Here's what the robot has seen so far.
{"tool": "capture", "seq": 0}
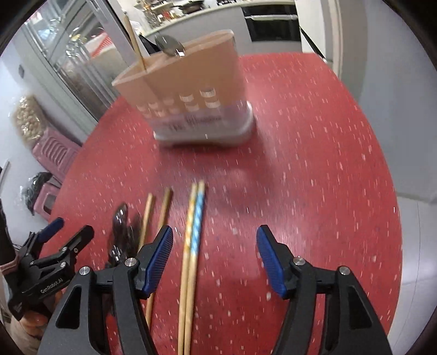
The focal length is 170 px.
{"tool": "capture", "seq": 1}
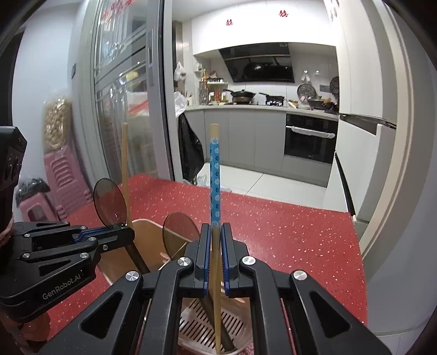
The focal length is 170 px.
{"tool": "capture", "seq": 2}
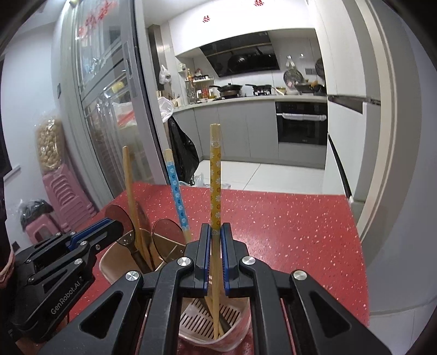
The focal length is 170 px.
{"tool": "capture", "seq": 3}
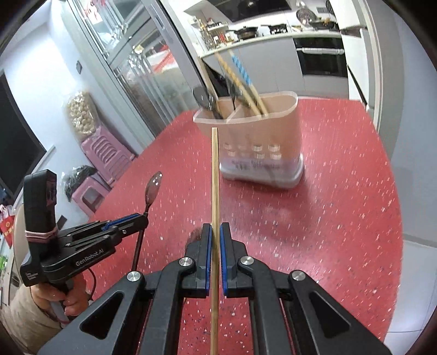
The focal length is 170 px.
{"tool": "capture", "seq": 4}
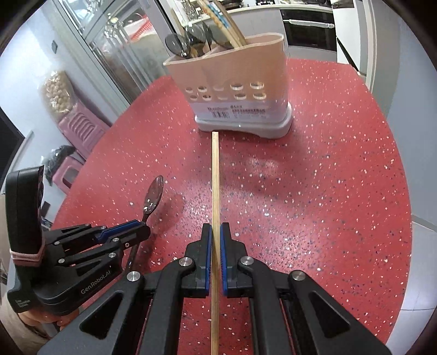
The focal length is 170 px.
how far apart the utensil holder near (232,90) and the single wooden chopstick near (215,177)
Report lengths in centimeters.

11.2 cm

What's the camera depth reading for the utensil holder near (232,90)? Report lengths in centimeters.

17.1 cm

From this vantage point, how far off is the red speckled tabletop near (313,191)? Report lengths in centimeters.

15.6 cm

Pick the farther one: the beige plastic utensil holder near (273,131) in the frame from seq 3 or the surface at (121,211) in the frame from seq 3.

the surface at (121,211) in the frame from seq 3

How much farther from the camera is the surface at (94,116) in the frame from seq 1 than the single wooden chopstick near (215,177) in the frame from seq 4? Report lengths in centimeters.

65.0 cm

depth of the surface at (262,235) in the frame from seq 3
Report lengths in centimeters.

21.6 cm

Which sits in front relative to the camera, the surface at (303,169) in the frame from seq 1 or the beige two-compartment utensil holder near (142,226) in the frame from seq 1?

the beige two-compartment utensil holder near (142,226) in the frame from seq 1

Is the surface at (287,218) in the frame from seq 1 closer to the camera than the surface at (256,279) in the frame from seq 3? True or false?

false

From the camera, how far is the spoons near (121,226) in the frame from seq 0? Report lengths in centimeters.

19.7 cm

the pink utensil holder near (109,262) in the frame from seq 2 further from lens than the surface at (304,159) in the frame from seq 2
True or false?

false

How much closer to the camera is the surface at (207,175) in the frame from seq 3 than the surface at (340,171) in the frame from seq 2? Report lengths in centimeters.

20.5 cm

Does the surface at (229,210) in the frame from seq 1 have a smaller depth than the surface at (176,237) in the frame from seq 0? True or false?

false

